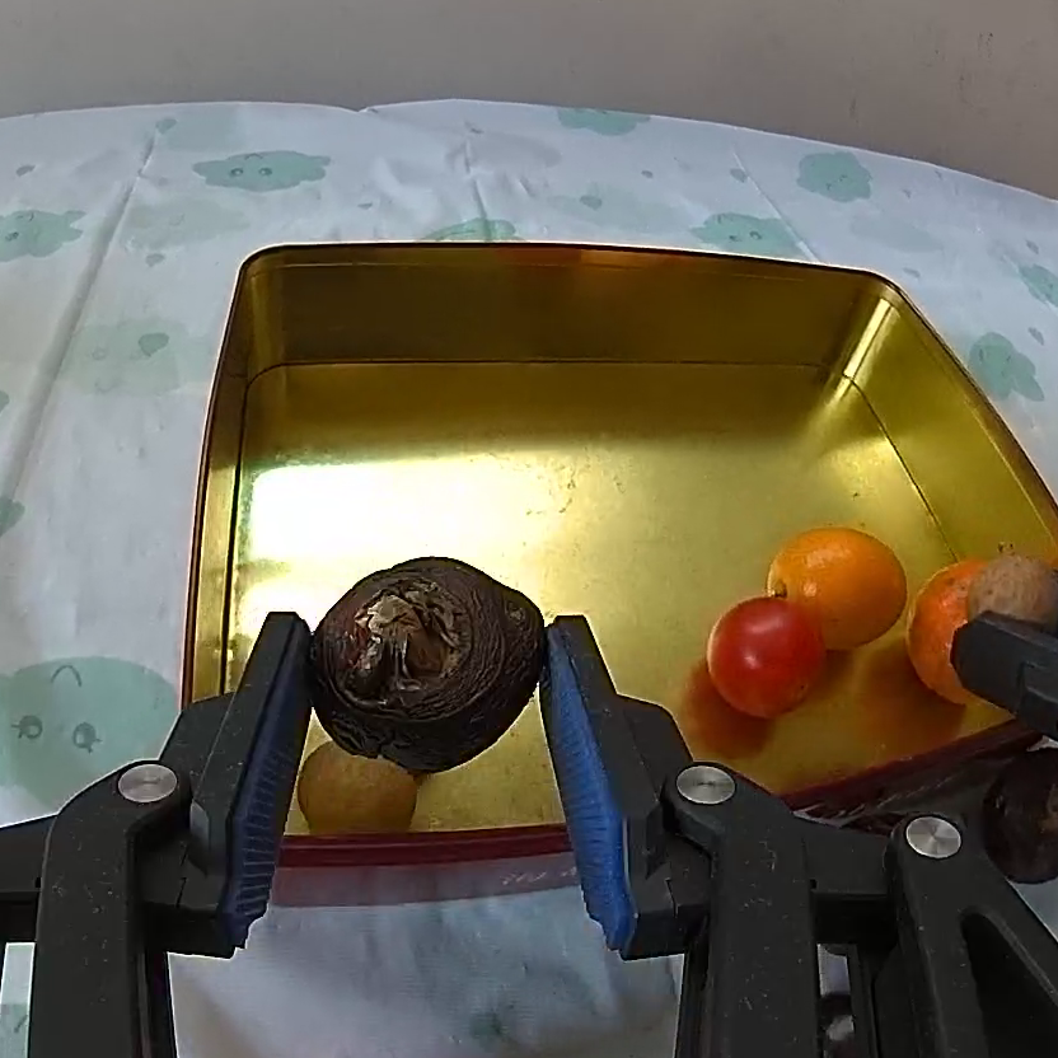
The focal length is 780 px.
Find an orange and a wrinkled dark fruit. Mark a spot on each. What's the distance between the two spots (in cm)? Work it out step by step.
Orange: at (846, 577), depth ≈ 18.4 cm
Wrinkled dark fruit: at (429, 658), depth ≈ 10.8 cm
Gap in the image plane ≈ 11.1 cm
Depth gap = 18.4 - 10.8 = 7.6 cm
Total distance = sqrt(gap in the image plane^2 + depth gap^2) = sqrt(11.1^2 + 7.6^2) = 13.5 cm
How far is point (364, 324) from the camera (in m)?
0.256
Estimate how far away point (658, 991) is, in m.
0.135
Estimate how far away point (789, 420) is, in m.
0.269
